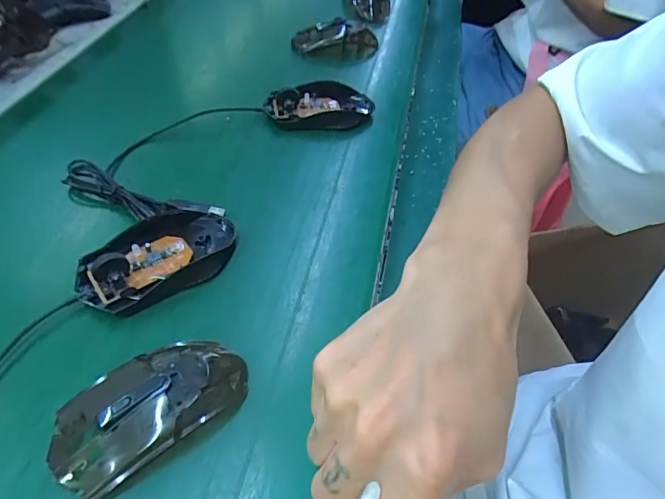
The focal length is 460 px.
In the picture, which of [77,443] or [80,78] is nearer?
[77,443]

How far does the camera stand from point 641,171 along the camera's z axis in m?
0.278

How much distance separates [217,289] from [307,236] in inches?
3.39

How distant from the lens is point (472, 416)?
177 millimetres

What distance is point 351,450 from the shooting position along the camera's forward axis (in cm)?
18.3

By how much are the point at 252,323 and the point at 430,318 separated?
0.155 meters

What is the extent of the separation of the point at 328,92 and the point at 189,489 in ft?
1.303

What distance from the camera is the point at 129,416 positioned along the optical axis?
249mm

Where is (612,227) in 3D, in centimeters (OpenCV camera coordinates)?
(21.1, -1.7, 34.2)

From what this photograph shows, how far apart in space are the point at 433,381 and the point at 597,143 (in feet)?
0.661

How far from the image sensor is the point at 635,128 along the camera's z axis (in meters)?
0.265

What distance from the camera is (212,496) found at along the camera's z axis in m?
0.249

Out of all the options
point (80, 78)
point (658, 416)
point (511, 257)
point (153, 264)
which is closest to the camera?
point (511, 257)

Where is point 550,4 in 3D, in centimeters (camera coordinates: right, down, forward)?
(38.6, -43.4, 80.5)

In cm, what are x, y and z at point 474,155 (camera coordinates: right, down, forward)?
(9.6, -6.3, 30.7)

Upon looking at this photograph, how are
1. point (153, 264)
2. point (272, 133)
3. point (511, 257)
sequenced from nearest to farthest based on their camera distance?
point (511, 257), point (153, 264), point (272, 133)

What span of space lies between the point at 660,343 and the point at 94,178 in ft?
1.407

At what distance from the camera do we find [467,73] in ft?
2.930

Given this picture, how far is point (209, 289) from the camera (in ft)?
1.094

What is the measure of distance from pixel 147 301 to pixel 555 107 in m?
0.309

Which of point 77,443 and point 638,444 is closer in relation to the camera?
point 77,443

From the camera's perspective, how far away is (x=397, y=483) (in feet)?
0.570

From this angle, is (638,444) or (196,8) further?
(196,8)
